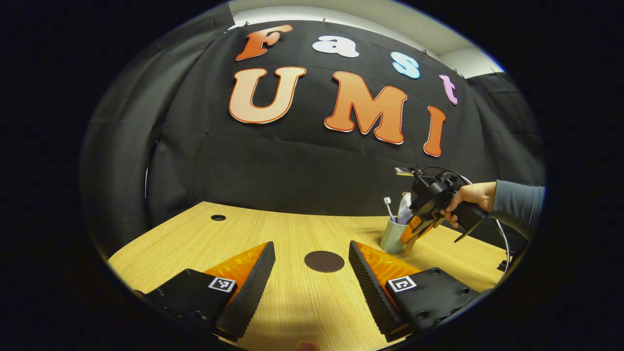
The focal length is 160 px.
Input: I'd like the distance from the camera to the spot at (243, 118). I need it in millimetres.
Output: 529 mm
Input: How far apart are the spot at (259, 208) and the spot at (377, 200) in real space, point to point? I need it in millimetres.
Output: 543 mm
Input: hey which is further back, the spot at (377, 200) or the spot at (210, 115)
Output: the spot at (377, 200)
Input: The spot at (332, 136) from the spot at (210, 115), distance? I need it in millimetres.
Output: 532 mm
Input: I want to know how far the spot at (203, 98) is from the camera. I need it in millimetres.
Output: 471 mm
